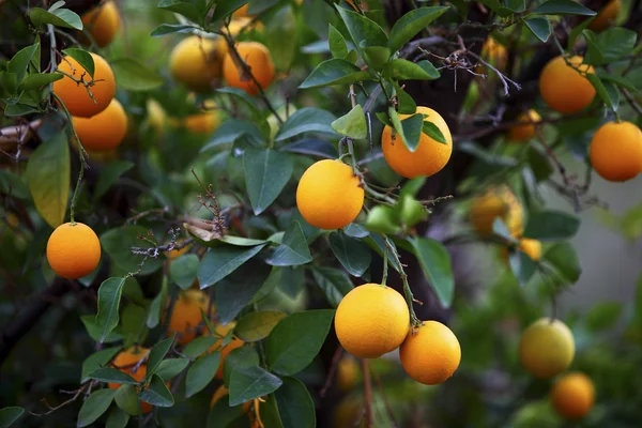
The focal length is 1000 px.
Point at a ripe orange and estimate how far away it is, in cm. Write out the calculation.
Location: (371, 320)
Opposite edges: (344, 347), (400, 294)
Apparent size = √((400 − 344)² + (347 − 294)²) = 77 px
Actual size ≈ 6.9 cm
Depth = focal length × actual size ÷ apparent size = 1000 × 6.9 ÷ 77 = 89.6 cm
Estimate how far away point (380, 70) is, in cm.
88.4
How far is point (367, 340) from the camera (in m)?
0.878
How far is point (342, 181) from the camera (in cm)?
86.7
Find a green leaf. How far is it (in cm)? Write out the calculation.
Location: (50, 179)
Opposite edges: (49, 225), (54, 135)
Apparent size = √((54 − 49)² + (225 − 135)²) = 90 px
Actual size ≈ 9.6 cm
Depth = focal length × actual size ÷ apparent size = 1000 × 9.6 ÷ 90 = 106.7 cm
